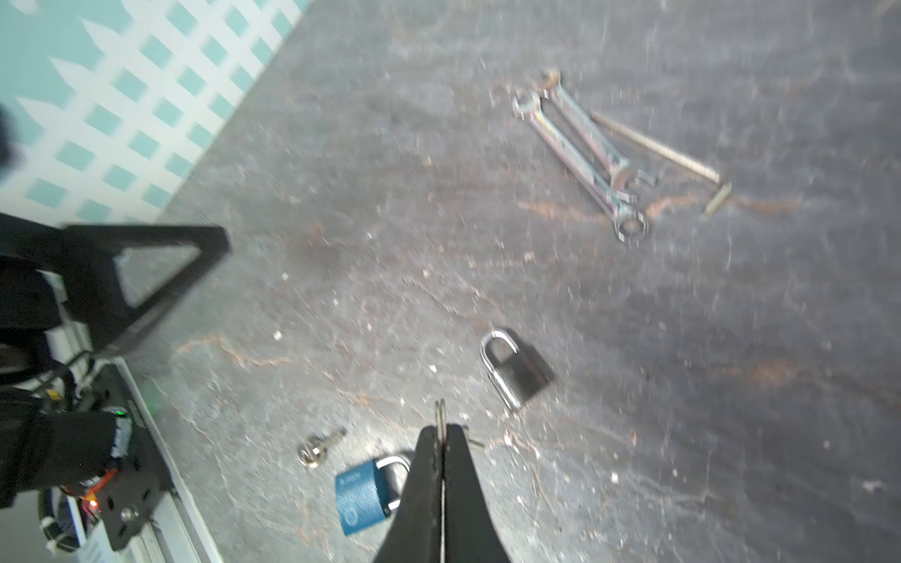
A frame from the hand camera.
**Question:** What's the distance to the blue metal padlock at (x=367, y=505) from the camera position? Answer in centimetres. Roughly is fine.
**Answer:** 22 centimetres

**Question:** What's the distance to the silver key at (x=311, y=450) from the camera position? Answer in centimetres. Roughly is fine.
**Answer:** 26 centimetres

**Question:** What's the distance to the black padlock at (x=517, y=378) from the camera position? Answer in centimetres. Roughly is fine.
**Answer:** 21 centimetres

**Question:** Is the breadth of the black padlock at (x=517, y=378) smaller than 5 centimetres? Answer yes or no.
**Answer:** Yes

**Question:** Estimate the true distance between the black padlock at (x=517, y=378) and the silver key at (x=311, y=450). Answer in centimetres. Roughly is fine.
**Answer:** 18 centimetres

